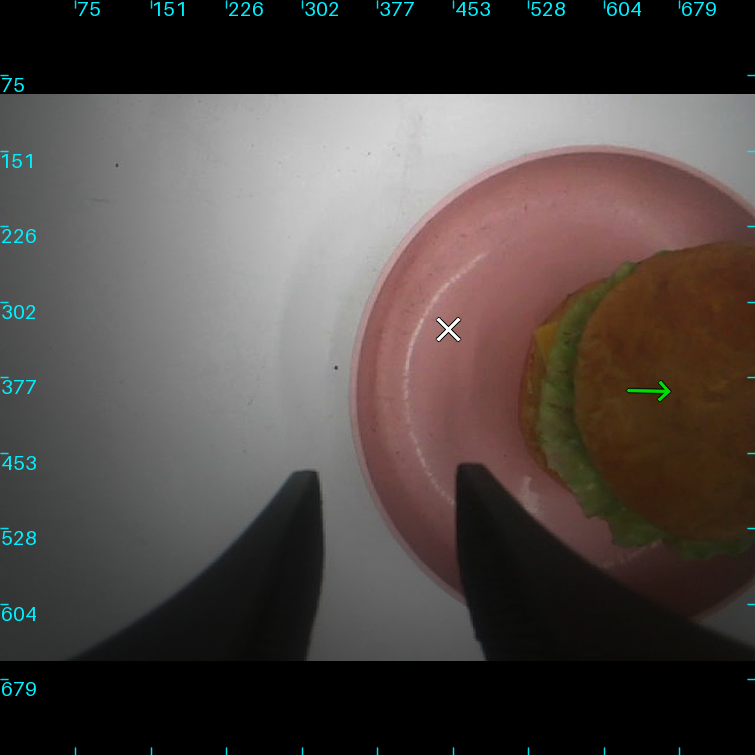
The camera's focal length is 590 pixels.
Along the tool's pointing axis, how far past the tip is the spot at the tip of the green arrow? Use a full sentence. The forward offset of the spot at the tip of the green arrow from the gripper's fingertips along the gripper's axis is 6.8cm.
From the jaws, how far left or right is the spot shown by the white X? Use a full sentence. Laterally, the spot shown by the white X lies away from the gripper tips by 3.5cm to the right.
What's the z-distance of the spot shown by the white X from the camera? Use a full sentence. In camera coordinates, the spot shown by the white X has a depth of 26.8cm.
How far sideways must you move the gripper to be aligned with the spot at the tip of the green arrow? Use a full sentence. In the left-right direction, the spot at the tip of the green arrow is displaced from the claw by 9.3cm to the right.
